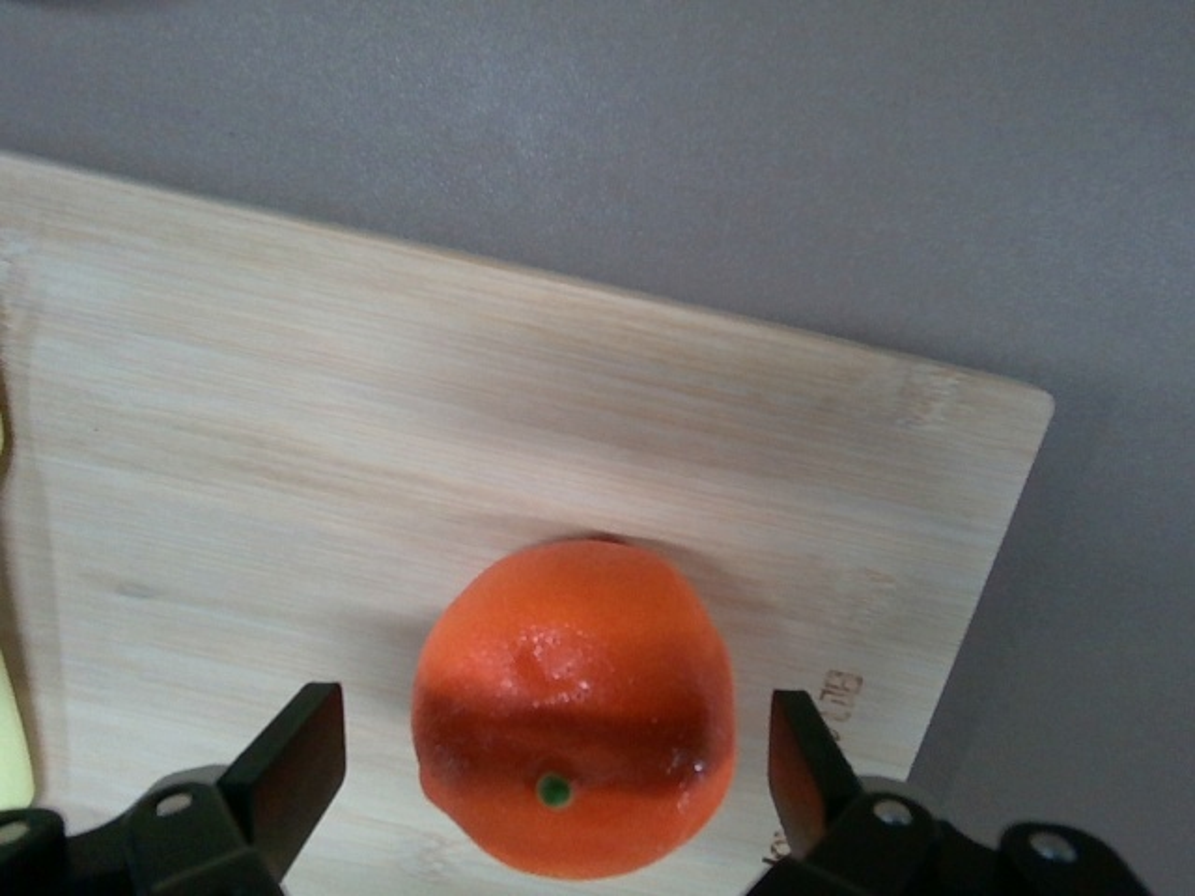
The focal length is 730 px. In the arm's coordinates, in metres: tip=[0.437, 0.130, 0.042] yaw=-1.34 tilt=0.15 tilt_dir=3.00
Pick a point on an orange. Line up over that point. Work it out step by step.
Orange: at (574, 704)
Going straight down, the gripper lands at: (557, 729)
Error right in the picture ≈ 0.006 m
Error up in the picture ≈ 0.017 m
Picture right, in the arm's axes = (cos(yaw), sin(yaw)) = (cos(-1.34), sin(-1.34)) = (0.229, -0.973)
Picture up, in the arm's axes = (-sin(yaw), cos(yaw)) = (0.973, 0.229)
Move = error right × picture right + error up × picture up = 0.006 × (0.229, -0.973) + 0.017 × (0.973, 0.229) = (0.018, -0.002) m
Goal = tip + move = (0.437, 0.130) + (0.018, -0.002) = (0.455, 0.128) m
Length of the move = √(0.018² + (-0.002)²) = 0.018 m
Already lined up (within 0.02 m)? 0.018 < 0.02, so yes
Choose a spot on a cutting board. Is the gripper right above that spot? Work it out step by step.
Cutting board: at (284, 424)
Going straight down, the gripper lands at: (557, 729)
Error right in the picture ≈ -0.071 m
Error up in the picture ≈ 0.065 m
Picture right, in the arm's axes = (cos(yaw), sin(yaw)) = (cos(-1.34), sin(-1.34)) = (0.229, -0.973)
Picture up, in the arm's axes = (-sin(yaw), cos(yaw)) = (0.973, 0.229)
Move = error right × picture right + error up × picture up = -0.071 × (0.229, -0.973) + 0.065 × (0.973, 0.229) = (0.047, 0.084) m
Goal = tip + move = (0.437, 0.130) + (0.047, 0.084) = (0.484, 0.214) m
Length of the move = √(0.047² + 0.084²) = 0.096 m
Lined up (within 0.02 m)? 0.096 ≥ 0.02, so no
